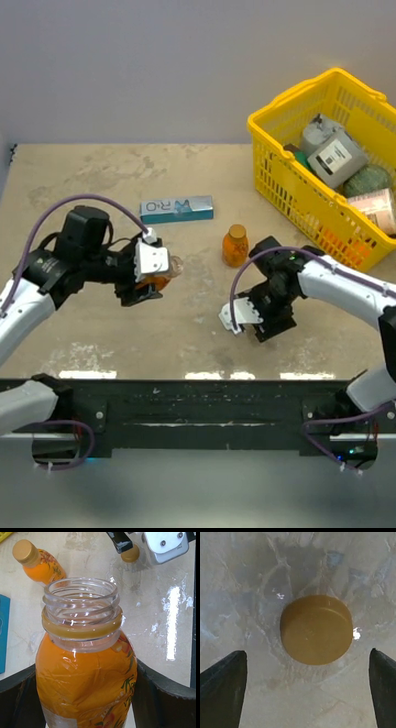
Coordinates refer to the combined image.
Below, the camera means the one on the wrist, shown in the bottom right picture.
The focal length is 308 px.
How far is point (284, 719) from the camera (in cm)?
21.3
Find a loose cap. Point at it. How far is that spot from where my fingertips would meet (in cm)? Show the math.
Where the fingertips would meet: pixel (306, 656), depth ≈ 14.9 cm
Loose cap: pixel (315, 630), depth ≈ 16.5 cm
Ahead = object depth - fingertip depth = 16.5 - 14.9 = 1.6 cm
Right of the fingertips ≈ 0.5 cm
Down from the fingertips ≈ -1.2 cm
Total distance = √(ahead² + right² + down²) = √(1.6² + 0.5² + (-1.2)²) = 2.1 cm
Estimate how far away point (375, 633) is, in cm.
18.0
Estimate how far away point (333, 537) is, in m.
0.150
